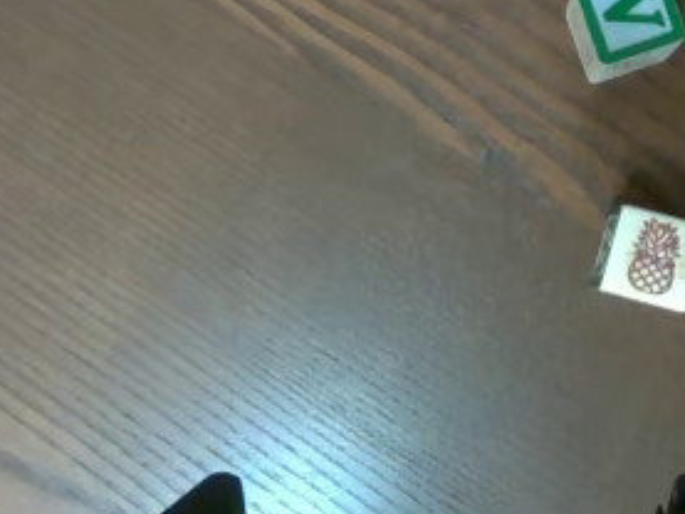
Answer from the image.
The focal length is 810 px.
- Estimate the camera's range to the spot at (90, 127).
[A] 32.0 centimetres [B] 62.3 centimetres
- A
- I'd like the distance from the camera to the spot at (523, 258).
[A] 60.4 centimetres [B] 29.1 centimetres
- B
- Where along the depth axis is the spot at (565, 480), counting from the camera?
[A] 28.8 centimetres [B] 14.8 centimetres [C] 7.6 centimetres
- A
